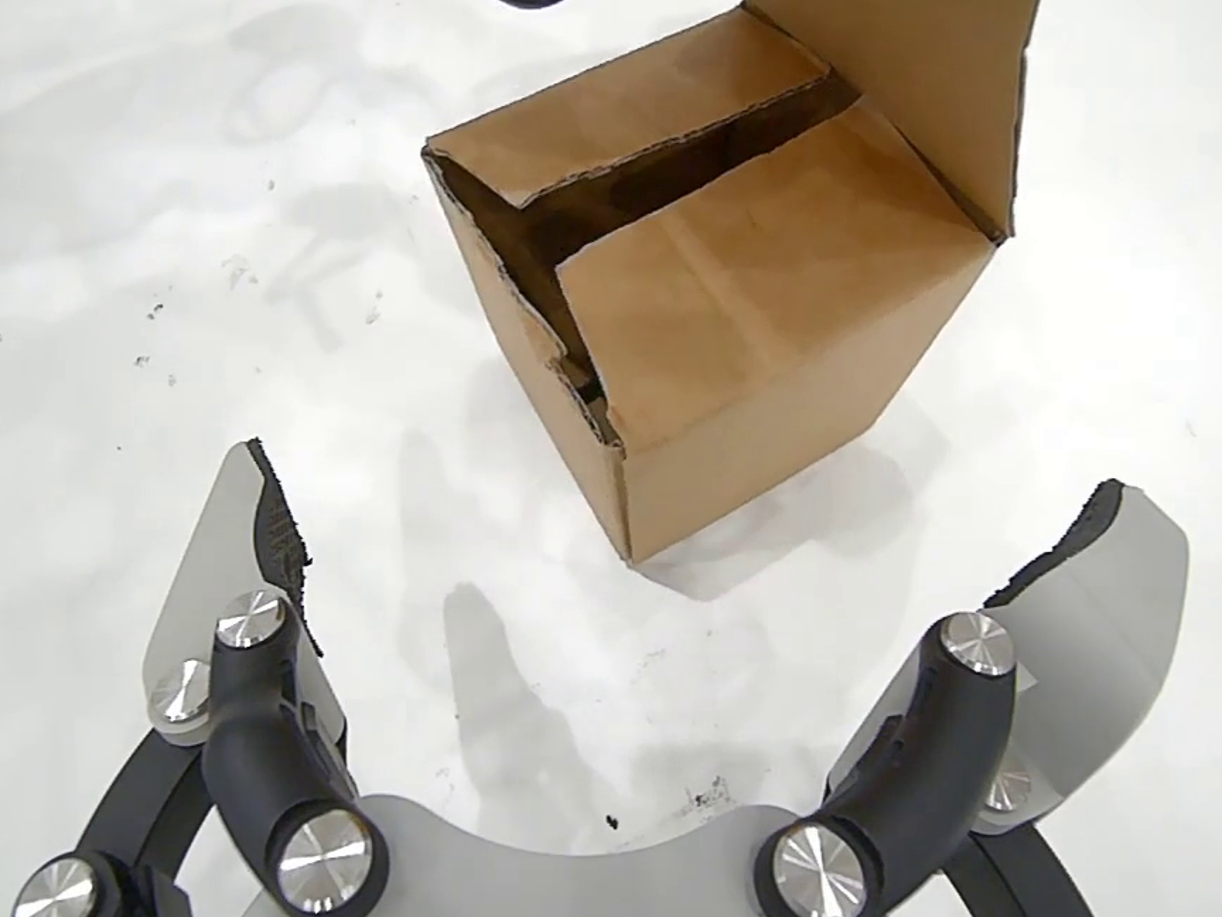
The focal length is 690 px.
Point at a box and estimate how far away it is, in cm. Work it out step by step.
Pixel: (723, 238)
Edges: (546, 90), (1012, 222)
Span in the image = √((1012 - 546)² + (222 - 90)²) = 484 px
Physical span ≈ 9.0 cm
Depth = focal length × physical span / span in the image = 690 × 9.0 / 484 = 12.8 cm
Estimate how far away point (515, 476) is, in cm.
20.2
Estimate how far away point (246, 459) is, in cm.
10.8
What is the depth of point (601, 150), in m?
0.127
